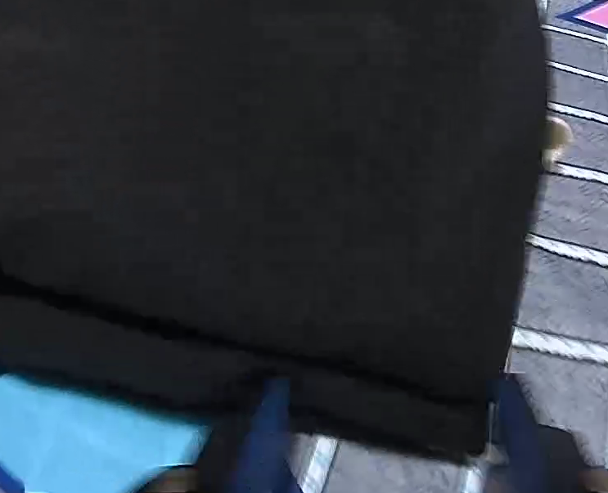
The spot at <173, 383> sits 0.128 m from the camera.
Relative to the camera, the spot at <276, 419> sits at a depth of 0.112 m.
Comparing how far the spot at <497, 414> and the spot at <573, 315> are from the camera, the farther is the spot at <573, 315>.
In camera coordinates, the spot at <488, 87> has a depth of 0.134 m.
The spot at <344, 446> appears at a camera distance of 0.131 m.
